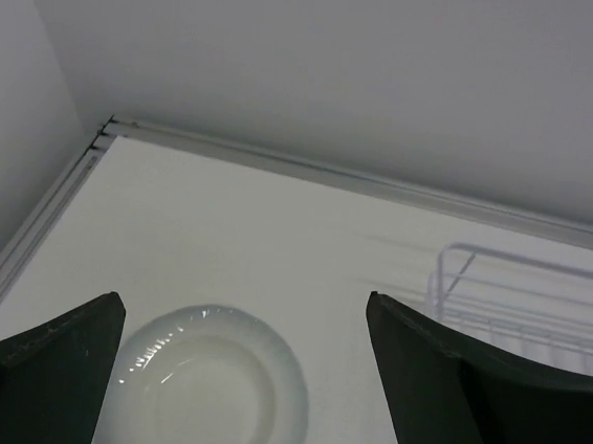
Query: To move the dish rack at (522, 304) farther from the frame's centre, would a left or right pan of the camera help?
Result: left
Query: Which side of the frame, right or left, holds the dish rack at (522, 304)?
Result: right
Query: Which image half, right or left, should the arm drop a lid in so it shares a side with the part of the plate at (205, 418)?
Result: left
